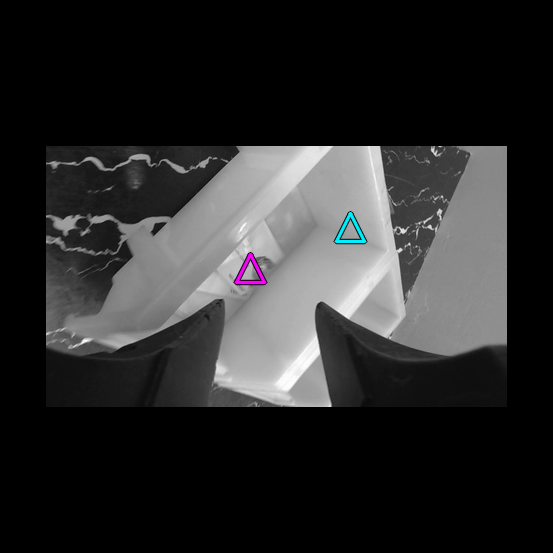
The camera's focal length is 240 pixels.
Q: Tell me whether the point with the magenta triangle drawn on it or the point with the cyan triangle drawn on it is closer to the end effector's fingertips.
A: The point with the magenta triangle drawn on it
